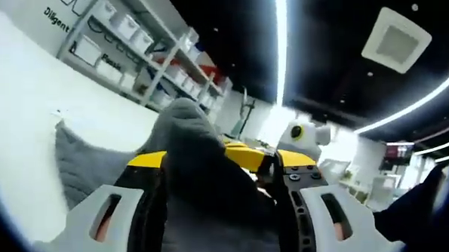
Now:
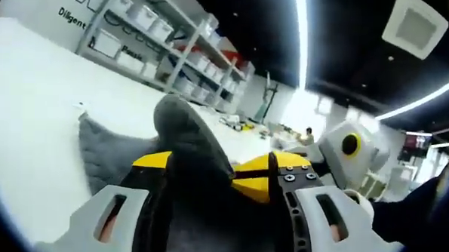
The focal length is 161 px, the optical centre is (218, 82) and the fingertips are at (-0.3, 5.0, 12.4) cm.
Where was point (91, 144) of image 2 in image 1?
[67, 153]
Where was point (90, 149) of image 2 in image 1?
[66, 159]
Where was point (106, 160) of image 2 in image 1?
[82, 170]
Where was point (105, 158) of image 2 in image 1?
[81, 168]
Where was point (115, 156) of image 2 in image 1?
[91, 166]
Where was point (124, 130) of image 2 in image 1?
[100, 141]
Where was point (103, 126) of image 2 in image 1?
[78, 136]
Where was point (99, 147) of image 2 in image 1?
[75, 157]
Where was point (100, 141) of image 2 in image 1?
[76, 151]
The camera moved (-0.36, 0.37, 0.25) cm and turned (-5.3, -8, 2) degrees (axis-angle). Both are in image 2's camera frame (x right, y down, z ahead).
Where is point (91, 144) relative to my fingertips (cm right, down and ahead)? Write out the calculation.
In image 1: (67, 153)
Lens distortion: too large to triangulate
Depth by eye ≈ 15.3 cm
Right of the camera ≈ -17.1 cm
Down from the camera ≈ 8.3 cm
From the fingertips = (right, down, depth) - fingertips = (-17.1, 8.3, 15.3) - (-0.3, 5.0, 12.4) = (-16.8, 3.3, 2.9) cm
If I closed now, would that point be between the fingertips? no
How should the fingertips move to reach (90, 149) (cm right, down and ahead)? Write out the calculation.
In image 1: (66, 159)
Lens distortion: too large to triangulate
Depth by eye ≈ 14.0 cm
Right of the camera ≈ -16.2 cm
Down from the camera ≈ 8.5 cm
From the fingertips = (right, down, depth) - fingertips = (-16.2, 8.5, 14.0) - (-0.3, 5.0, 12.4) = (-15.9, 3.5, 1.6) cm
If I closed now, would that point be between the fingertips? no
